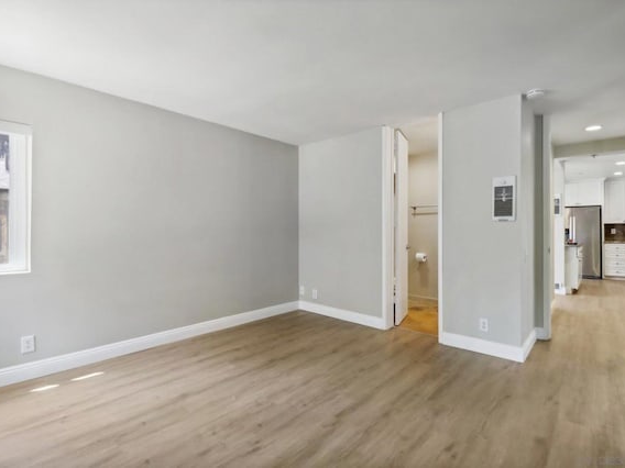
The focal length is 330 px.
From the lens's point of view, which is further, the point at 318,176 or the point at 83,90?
the point at 318,176

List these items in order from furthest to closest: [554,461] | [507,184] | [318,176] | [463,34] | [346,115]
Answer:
[318,176], [346,115], [507,184], [463,34], [554,461]

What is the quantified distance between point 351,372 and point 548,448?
1380 millimetres

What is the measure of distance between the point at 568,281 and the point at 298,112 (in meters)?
6.09

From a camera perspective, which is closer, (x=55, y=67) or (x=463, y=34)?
(x=463, y=34)

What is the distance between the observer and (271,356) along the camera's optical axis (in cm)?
321

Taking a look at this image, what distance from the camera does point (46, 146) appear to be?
2736 millimetres

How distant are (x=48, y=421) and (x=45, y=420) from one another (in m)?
0.03

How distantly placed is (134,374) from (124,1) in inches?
106

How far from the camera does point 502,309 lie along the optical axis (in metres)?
3.19

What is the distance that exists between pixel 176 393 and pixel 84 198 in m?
1.90

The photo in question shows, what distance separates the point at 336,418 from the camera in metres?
2.16

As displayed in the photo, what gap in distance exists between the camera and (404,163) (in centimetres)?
448

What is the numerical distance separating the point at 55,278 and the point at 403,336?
346 centimetres

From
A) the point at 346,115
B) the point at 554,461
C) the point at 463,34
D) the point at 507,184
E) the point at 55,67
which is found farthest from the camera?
the point at 346,115

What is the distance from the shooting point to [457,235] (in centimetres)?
350

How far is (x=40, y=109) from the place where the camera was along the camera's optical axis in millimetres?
2708

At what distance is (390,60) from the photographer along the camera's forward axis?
2.47m

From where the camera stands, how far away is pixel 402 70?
2630 millimetres

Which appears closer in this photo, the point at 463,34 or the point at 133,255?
the point at 463,34

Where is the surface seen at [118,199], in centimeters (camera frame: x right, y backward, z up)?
(-187, -316, 33)

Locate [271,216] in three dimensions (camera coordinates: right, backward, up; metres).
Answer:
(-0.58, -4.65, 0.24)

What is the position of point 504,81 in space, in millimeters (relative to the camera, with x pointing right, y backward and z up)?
(1612, -2827, 1281)
